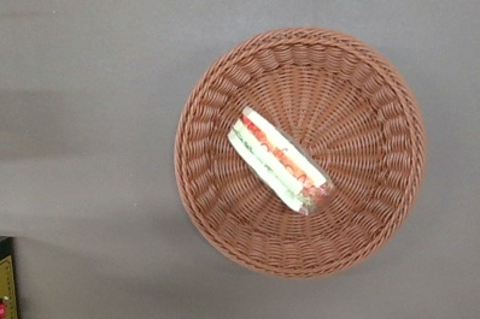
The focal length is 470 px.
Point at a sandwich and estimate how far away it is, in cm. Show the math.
Position in the image: (281, 159)
Edges: (260, 179), (294, 145)
Apparent span = √((294 - 260)² + (179 - 145)²) = 48 px
Real span ≈ 5.2 cm
Distance from the camera = focal length × real span / apparent span = 470 × 5.2 / 48 = 50.9 cm
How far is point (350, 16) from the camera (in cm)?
56.0
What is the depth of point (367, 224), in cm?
58.7
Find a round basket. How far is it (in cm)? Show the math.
Position in the image: (215, 218)
Edges: (175, 152), (425, 152)
Apparent span = 425 - 175 = 250 px
Real span ≈ 29.1 cm
Distance from the camera = focal length × real span / apparent span = 470 × 29.1 / 250 = 54.7 cm
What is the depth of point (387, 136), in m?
0.575
